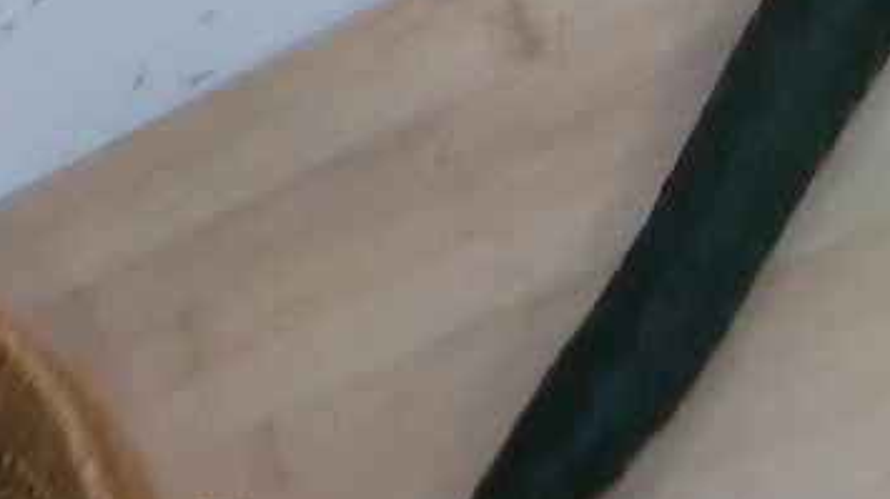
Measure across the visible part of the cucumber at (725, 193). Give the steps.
Physical size ~ 3.6 cm
Edge pixels: (675, 165), (784, 227)
Size in pixels = sqrt((784 - 675)**2 + (227 - 165)**2) = 125 px
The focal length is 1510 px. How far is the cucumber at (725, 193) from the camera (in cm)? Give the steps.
Depth = focal length * physical size / size in pixels = 1510 * 3.6 / 125 = 43.5 cm
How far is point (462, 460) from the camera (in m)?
0.478
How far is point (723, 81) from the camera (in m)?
0.450
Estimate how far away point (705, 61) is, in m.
0.481
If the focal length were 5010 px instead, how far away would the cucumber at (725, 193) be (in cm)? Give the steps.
Depth = focal length * physical size / size in pixels = 5010 * 3.6 / 125 = 144.3 cm
